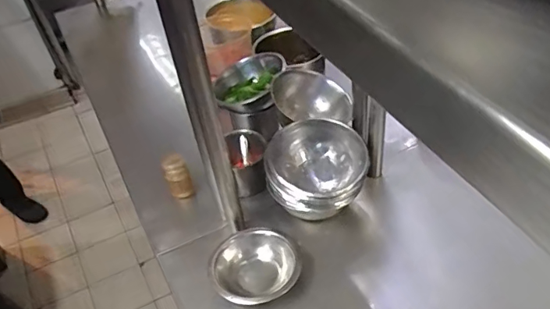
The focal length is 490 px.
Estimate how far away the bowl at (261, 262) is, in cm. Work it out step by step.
Opposite edges: (209, 267), (301, 267)
True size ≈ 15.5 cm
Size in the image = 301 - 209 = 92 px
Depth = focal length * true size / size in the image = 490 * 15.5 / 92 = 82.6 cm
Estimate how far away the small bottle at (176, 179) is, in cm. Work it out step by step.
Opposite edges: (169, 154), (186, 198)
True size ≈ 9.2 cm
Size in the image = sqrt((186 - 169)^2 + (198 - 154)^2) = 47 px
Depth = focal length * true size / size in the image = 490 * 9.2 / 47 = 95.9 cm
